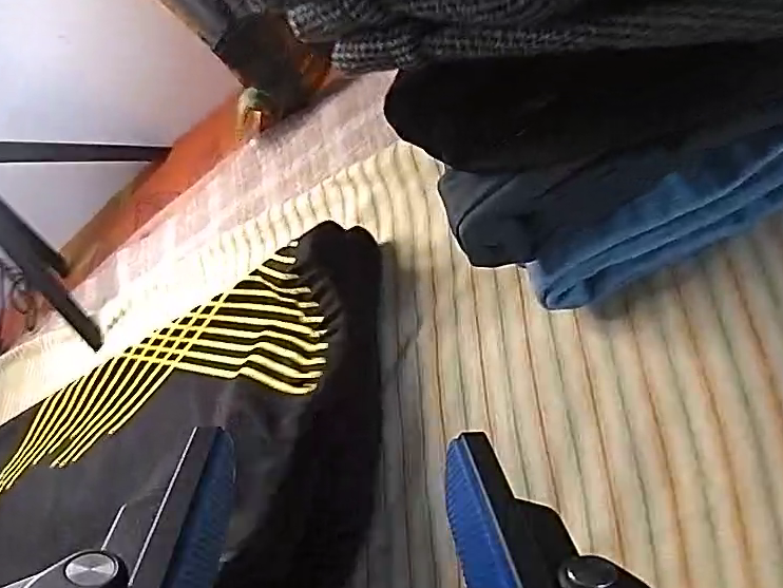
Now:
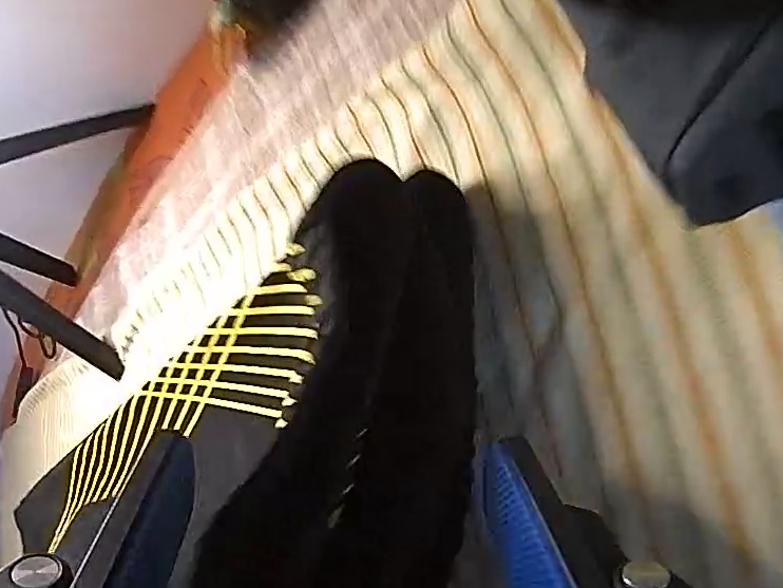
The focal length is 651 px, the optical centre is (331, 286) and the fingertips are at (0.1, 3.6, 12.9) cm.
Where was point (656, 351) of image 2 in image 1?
[464, 349]
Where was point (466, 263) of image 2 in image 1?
[377, 291]
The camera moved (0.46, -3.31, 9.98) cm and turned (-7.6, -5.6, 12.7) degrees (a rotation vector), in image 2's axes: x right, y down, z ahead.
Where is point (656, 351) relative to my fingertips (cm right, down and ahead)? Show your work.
Same point in image 1: (464, 349)
Lens distortion: noticeable, but triangulation still works here
With the camera's turn undone = (464, 349) rotated by (7.6, 5.6, -12.7) degrees = (533, 225)
Disparity in y = 225 − 351 = -126 px
Pixels from centre = 225 − 286 = -61 px
Depth = (focal length × move down − pixels from centre × move ahead) / disparity = (651 × (-3.31) − (-61) × 9.98) / (-126) = (-2154.81 − (-608.78)) / (-126) = -1546.03 / (-126) = 12.3 cm
Right of the camera ≈ 6.8 cm
Down from the camera ≈ 1.3 cm
Offset = (right, down, depth) − fingertips = (6.8, 1.3, 12.3) − (0.1, 3.6, 12.9) = (6.7, -2.3, -0.6) cm
Between the fingers? no
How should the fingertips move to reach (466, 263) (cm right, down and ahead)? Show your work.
Same point in image 1: (377, 291)
Lens distortion: small
With the camera's turn undone = (377, 291) rotated by (7.6, 5.6, -12.7) degrees = (432, 187)
Disparity in y = 187 − 263 = -76 px
Pixels from centre = 187 − 286 = -99 px
Depth = (focal length × move down − pixels from centre × move ahead) / disparity = (651 × (-3.31) − (-99) × 9.98) / (-76) = (-2154.81 − (-988.02)) / (-76) = -1166.79 / (-76) = 15.4 cm
Right of the camera = (x − centre x) × depth / focal length = (466 − 331) × 15.4 / 651 = 3.2 cm
Down from the camera = (y − centre y) × depth / focal length = (263 − 286) × 15.4 / 651 = -0.5 cm
Offset = (right, down, depth) − fingertips = (3.2, -0.5, 15.4) − (0.1, 3.6, 12.9) = (3.1, -4.1, 2.5) cm
Between the fingers? no
